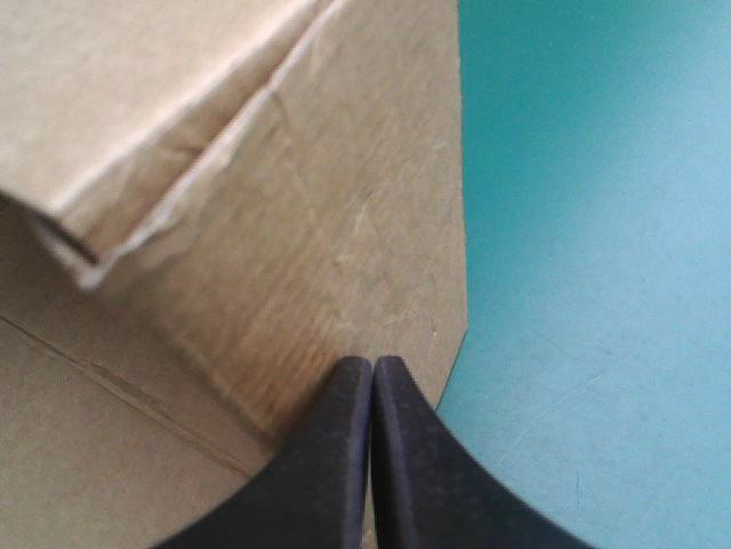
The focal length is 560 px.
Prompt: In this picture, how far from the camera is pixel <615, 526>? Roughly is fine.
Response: 20 cm

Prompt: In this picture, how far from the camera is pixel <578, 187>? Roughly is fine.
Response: 28 cm

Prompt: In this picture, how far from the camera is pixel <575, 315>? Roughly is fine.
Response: 25 cm

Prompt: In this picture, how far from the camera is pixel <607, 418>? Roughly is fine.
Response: 22 cm

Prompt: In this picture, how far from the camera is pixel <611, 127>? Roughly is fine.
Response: 30 cm

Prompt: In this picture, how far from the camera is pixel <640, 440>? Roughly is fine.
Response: 22 cm

